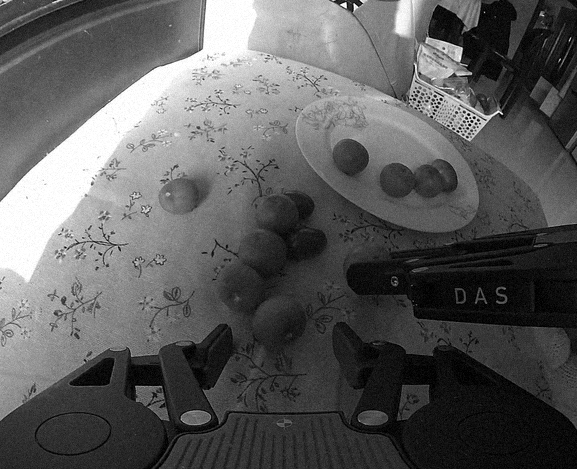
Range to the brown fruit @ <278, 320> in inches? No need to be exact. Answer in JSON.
{"value_in": 6}
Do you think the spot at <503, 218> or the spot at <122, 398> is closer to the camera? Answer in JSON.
{"value": "spot at <122, 398>"}
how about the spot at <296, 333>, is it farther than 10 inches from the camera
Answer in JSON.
{"value": false}
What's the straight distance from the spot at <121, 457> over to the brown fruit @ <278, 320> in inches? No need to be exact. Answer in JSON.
{"value_in": 5}
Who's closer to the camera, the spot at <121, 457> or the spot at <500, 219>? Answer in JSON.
{"value": "spot at <121, 457>"}
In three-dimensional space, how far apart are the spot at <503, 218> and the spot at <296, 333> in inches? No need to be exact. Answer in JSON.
{"value_in": 12}
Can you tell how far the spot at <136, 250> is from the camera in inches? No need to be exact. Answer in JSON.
{"value_in": 7}
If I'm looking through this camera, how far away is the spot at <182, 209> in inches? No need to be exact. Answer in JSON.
{"value_in": 8}
